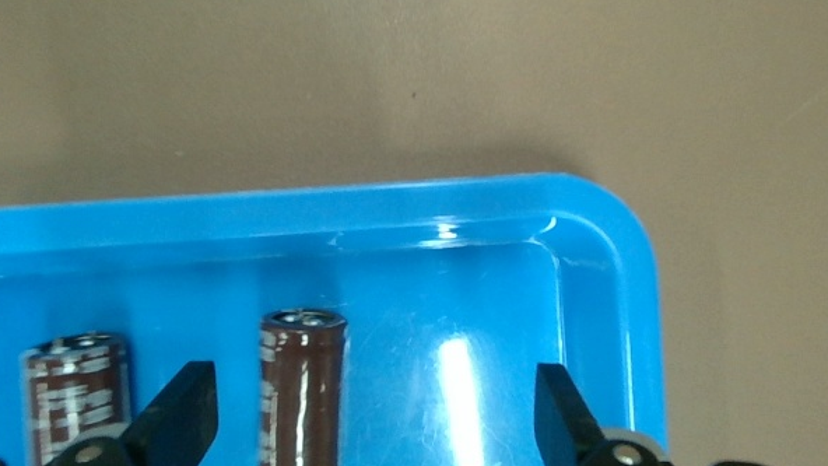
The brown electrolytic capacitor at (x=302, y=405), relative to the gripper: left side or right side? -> left
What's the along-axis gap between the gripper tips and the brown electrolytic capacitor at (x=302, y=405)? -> 0.8 cm
